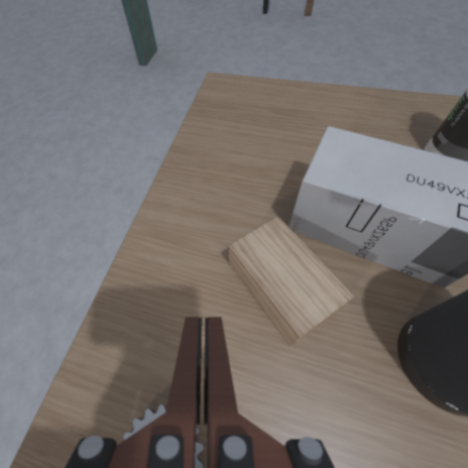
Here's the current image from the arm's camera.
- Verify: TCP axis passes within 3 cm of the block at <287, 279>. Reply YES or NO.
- NO.
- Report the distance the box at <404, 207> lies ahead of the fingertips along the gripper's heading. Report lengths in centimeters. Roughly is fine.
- 10 cm.
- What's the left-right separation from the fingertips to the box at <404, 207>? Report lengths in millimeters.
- Right 134 mm.
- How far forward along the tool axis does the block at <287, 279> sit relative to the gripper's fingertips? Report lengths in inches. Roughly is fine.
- 4 in.
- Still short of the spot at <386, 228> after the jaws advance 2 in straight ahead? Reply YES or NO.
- YES.
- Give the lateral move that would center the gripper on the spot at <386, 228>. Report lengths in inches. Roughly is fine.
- Right 5 in.
